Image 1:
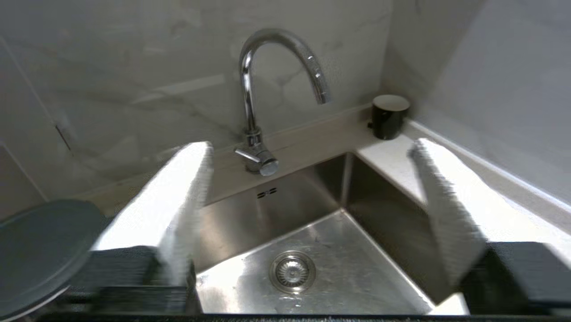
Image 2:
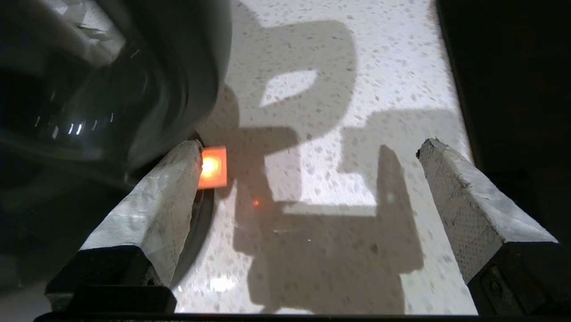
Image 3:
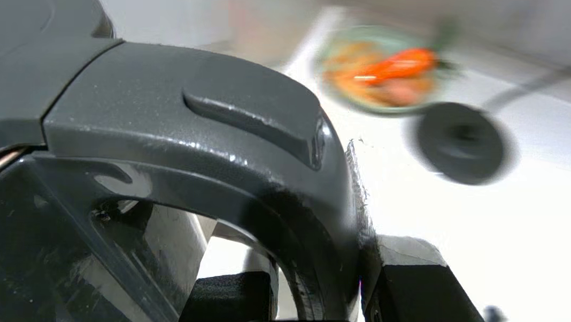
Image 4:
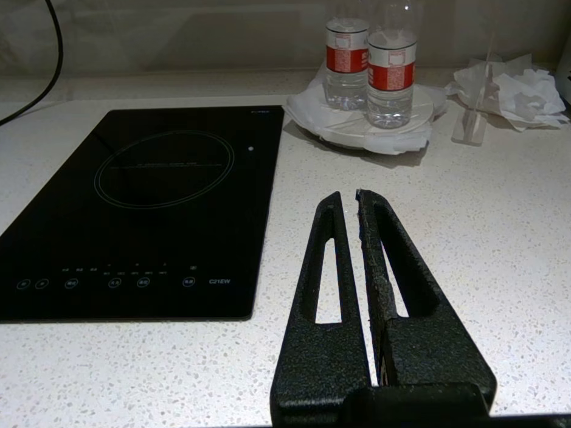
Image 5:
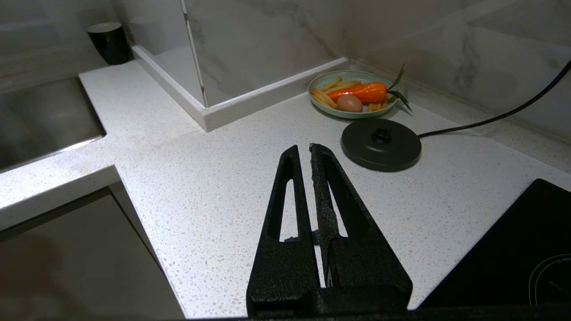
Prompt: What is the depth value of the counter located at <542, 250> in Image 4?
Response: about 400 millimeters

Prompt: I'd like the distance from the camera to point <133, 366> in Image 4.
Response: about 351 millimeters

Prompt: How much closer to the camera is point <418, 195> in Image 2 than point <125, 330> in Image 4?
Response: 228 millimeters

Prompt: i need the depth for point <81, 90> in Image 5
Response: about 794 millimeters

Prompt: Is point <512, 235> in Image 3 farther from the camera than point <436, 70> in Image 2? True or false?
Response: true

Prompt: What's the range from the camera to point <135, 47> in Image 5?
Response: about 823 millimeters

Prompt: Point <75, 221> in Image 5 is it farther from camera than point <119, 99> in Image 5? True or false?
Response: false

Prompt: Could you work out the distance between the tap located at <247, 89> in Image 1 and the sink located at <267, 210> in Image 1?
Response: about 297 millimeters

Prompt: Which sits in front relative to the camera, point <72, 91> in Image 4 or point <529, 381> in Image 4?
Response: point <529, 381> in Image 4

